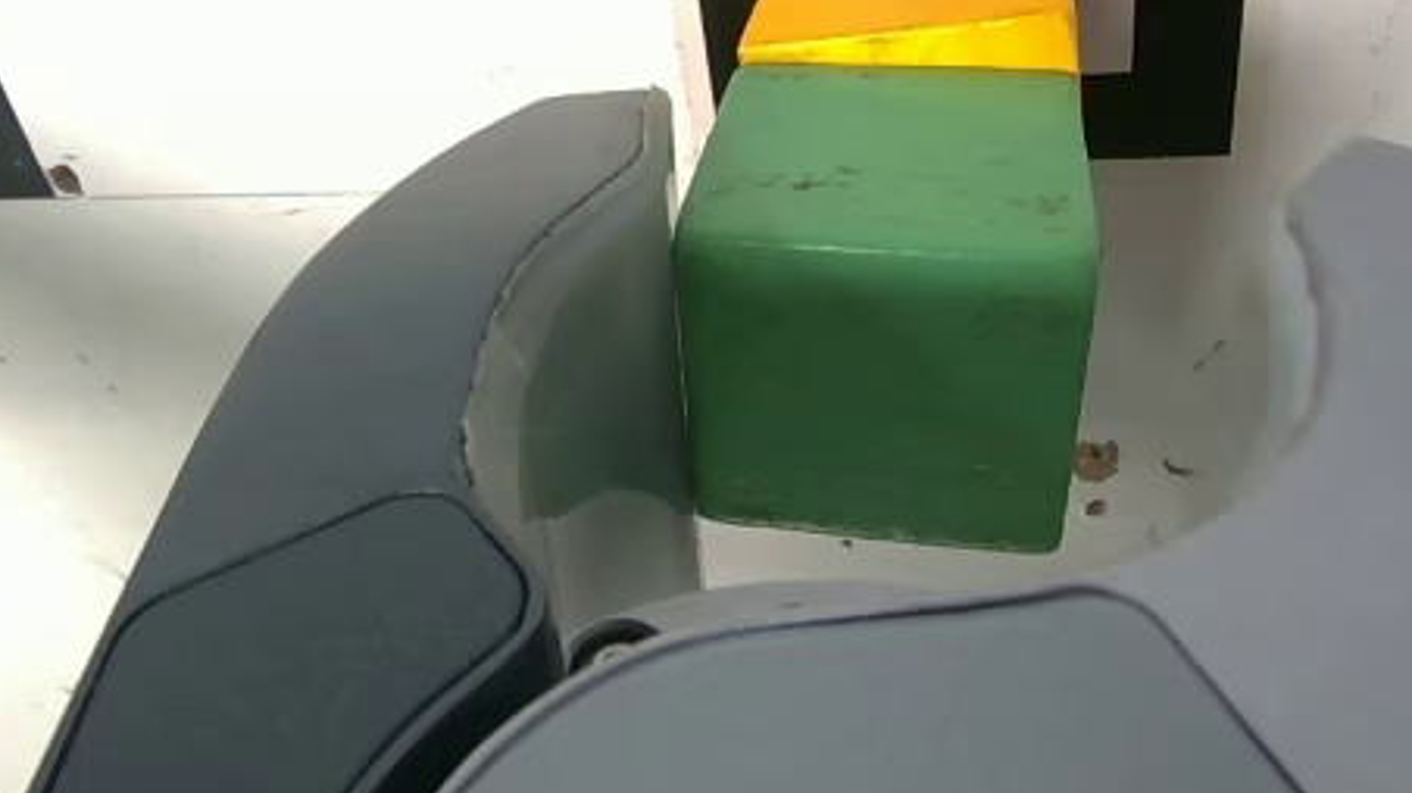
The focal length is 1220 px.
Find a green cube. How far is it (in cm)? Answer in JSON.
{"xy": [888, 238], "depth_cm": 11.4}
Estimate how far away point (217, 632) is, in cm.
6.9
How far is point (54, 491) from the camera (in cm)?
36.5
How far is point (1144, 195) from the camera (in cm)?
23.6
